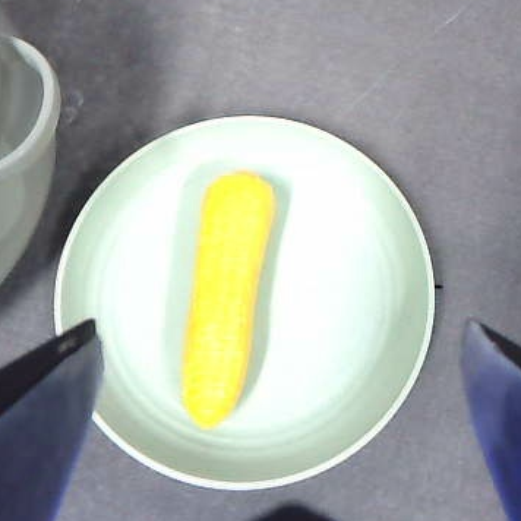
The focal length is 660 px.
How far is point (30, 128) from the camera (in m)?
0.31
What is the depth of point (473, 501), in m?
0.34
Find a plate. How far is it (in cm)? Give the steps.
Location: (366, 300)
Endpoints: (174, 130), (321, 472)
Size in pixels = √((321 − 174)² + (472 − 130)²) = 372 px
Real size ≈ 20.3 cm
Depth = focal length × real size / size in pixels = 660 × 20.3 / 372 = 36.0 cm
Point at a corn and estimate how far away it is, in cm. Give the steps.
Location: (229, 290)
Endpoints: (199, 427), (245, 172)
Size in pixels = √((245 − 199)² + (427 − 172)²) = 259 px
Real size ≈ 13.5 cm
Depth = focal length × real size / size in pixels = 660 × 13.5 / 259 = 34.4 cm
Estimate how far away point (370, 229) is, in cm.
38.3
